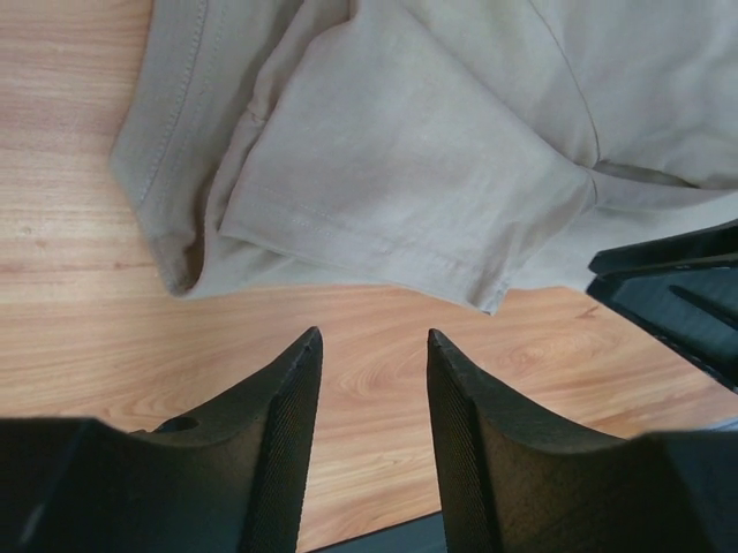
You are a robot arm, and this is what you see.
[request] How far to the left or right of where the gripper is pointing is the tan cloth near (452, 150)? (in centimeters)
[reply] Right by 3.9 cm
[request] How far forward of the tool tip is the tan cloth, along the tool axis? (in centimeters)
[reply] 11.7 cm
